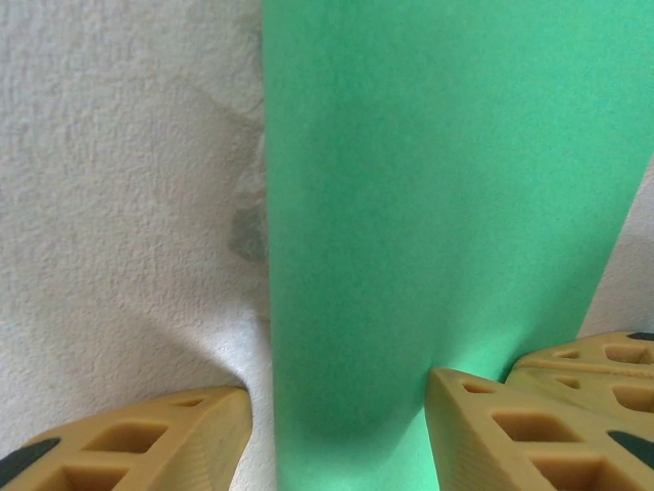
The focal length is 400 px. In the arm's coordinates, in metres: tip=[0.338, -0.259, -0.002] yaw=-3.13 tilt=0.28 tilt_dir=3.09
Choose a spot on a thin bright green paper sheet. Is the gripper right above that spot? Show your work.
Thin bright green paper sheet: at (460, 143)
Where the gripper would land: (326, 388)
Gap right in the picture ≈ 0.025 m
Gap up in the picture ≈ 0.057 m
Picture right, in the arm's axes = (cos(yaw), sin(yaw)) = (cos(-3.13), sin(-3.13)) = (-1.000, -0.012)
Picture up, in the arm's axes = (-sin(yaw), cos(yaw)) = (0.012, -1.000)
Move = gap right × picture right + gap up × picture up = 0.025 × (-1.000, -0.012) + 0.057 × (0.012, -1.000) = (-0.024, -0.057) m
New position = tip + move = (0.338, -0.259) + (-0.024, -0.057) = (0.314, -0.316) m
Distance to move = √((-0.024)² + (-0.057)²) = 0.062 m
Lined up (within 0.02 m)? 0.062 ≥ 0.02, so no
